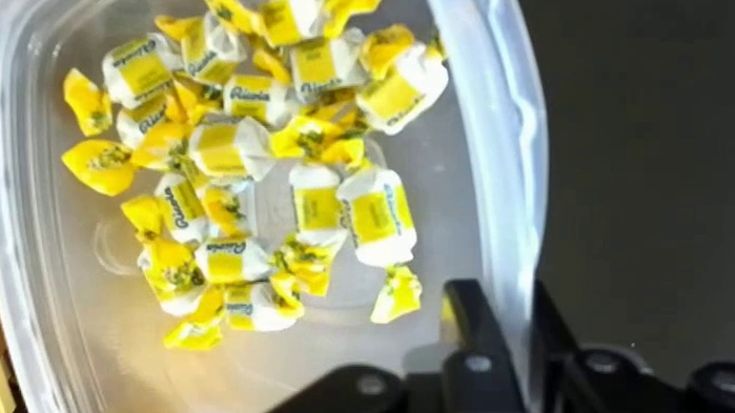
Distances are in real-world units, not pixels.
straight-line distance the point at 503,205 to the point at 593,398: 56 mm.
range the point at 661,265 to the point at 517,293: 253 mm.
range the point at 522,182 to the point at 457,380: 57 mm.
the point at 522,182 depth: 164 mm.
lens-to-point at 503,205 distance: 163 mm.
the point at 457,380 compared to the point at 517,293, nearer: The point at 457,380.
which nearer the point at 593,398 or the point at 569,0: The point at 593,398.
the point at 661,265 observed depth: 382 mm.
